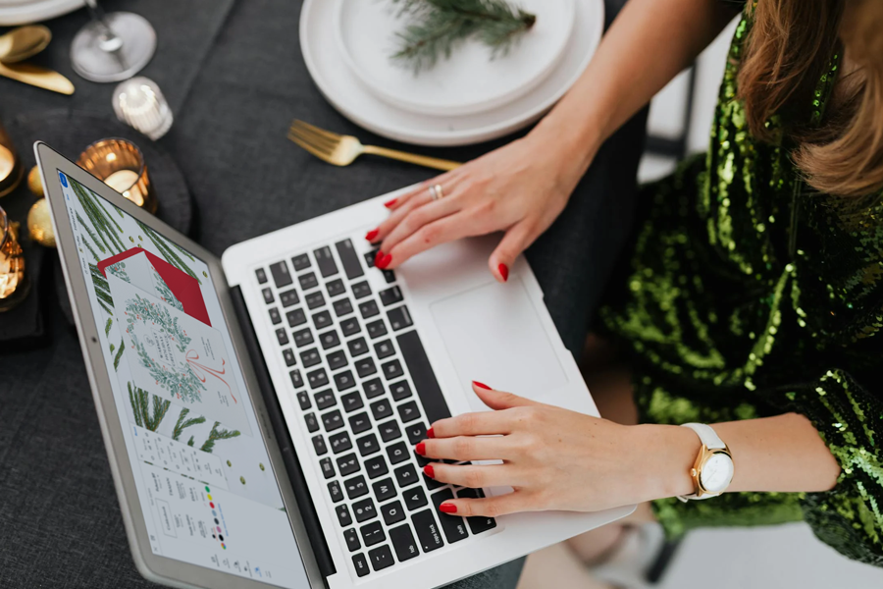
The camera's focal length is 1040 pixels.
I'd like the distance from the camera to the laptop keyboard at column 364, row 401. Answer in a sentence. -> The camera's distance to the laptop keyboard at column 364, row 401 comes out to 857 millimetres.
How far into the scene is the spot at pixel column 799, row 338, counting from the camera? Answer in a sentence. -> The range from the camera to the spot at pixel column 799, row 338 is 964 millimetres.
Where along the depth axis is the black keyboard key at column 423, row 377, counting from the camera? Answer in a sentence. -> The z-distance from the camera to the black keyboard key at column 423, row 377 is 866 millimetres.
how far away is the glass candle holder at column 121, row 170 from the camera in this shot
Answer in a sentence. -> The glass candle holder at column 121, row 170 lies at roughly 893 millimetres from the camera.
